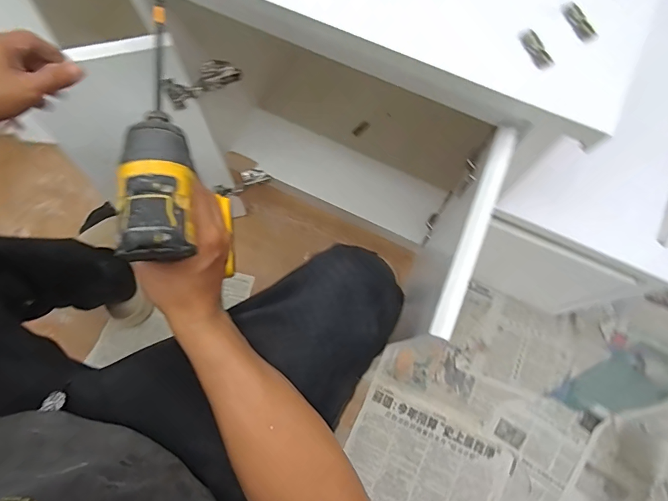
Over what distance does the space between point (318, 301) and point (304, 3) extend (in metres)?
0.322

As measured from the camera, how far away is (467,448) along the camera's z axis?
83.0cm

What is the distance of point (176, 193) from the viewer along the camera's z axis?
12.64 inches

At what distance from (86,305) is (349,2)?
0.718m

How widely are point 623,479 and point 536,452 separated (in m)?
0.149

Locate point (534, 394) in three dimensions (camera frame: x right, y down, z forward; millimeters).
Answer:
(431, 311, 856)

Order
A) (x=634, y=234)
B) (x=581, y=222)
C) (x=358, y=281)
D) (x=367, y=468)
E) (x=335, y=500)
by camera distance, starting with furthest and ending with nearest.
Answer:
1. (x=367, y=468)
2. (x=581, y=222)
3. (x=634, y=234)
4. (x=358, y=281)
5. (x=335, y=500)

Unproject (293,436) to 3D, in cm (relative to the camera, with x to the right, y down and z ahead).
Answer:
(-3.5, 16.0, 34.1)

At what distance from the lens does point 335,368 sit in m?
0.397

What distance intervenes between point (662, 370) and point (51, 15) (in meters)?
1.485

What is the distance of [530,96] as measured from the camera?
0.403 metres

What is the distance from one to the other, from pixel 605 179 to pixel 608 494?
1.996 ft

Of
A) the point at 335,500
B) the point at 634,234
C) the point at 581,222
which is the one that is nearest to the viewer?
the point at 335,500

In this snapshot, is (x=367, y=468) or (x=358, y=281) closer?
(x=358, y=281)

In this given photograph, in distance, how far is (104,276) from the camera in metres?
0.755

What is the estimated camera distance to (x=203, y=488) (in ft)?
1.179

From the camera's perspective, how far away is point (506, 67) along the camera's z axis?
1.348 ft

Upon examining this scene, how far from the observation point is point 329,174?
1.037m

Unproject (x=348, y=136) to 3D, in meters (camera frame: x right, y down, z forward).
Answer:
(0.035, -0.278, 0.968)

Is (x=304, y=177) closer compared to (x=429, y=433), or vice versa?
(x=429, y=433)

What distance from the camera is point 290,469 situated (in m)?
0.324

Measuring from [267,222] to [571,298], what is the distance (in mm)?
685

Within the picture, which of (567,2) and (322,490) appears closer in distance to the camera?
(322,490)
